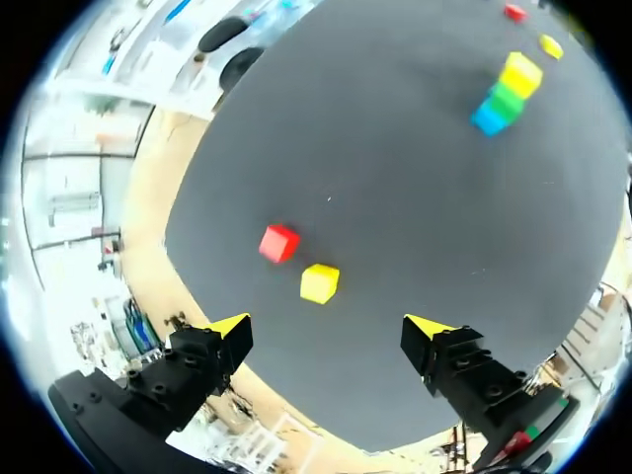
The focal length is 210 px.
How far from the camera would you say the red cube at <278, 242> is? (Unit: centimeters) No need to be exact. 22 cm
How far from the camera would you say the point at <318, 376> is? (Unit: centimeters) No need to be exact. 26 cm
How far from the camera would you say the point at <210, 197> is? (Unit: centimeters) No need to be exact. 29 cm
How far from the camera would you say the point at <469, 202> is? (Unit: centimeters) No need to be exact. 18 cm
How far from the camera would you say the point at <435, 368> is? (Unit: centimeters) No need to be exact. 6 cm
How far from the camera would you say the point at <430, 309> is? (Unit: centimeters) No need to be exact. 20 cm
